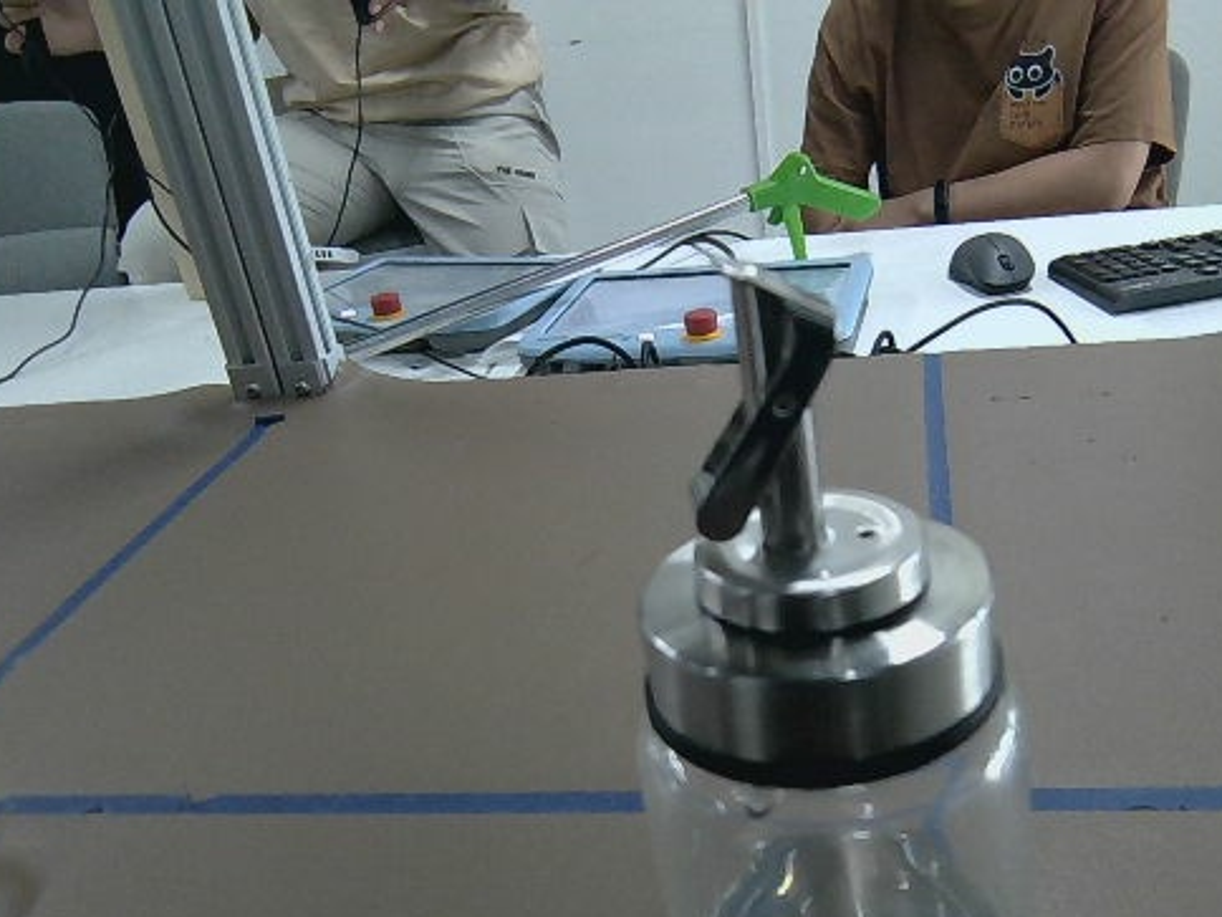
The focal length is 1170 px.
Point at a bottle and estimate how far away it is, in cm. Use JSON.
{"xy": [829, 751], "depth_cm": 15.0}
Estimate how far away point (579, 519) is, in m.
0.561
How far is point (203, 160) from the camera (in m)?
0.657
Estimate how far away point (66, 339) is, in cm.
129.0
